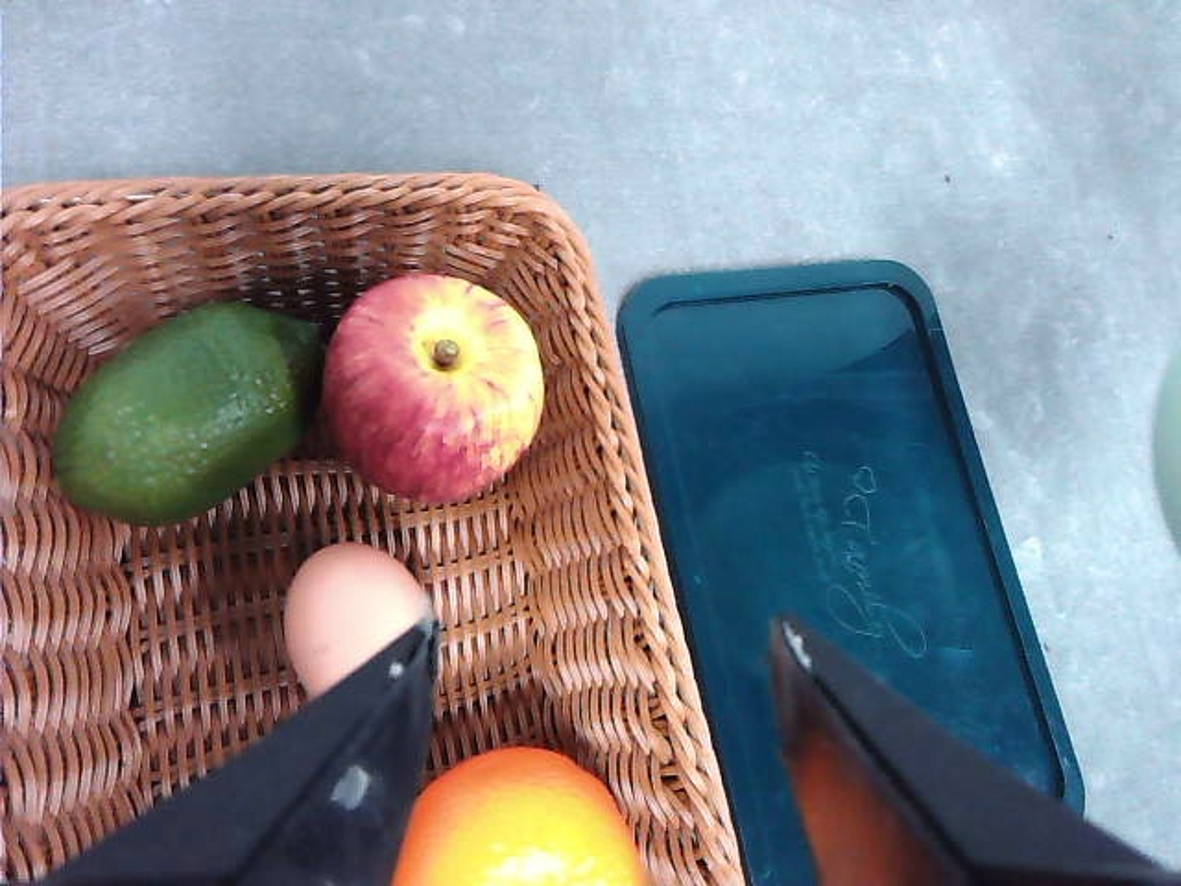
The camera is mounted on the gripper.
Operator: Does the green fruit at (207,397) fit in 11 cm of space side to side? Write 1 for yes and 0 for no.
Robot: 1
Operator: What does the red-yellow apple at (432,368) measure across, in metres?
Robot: About 0.066 m
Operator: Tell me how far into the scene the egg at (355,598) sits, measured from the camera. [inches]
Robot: About 10.1 in
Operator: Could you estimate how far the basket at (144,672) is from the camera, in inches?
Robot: About 10.6 in
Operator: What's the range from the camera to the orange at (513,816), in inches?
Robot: About 9.4 in
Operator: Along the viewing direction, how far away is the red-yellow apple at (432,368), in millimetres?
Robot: About 255 mm
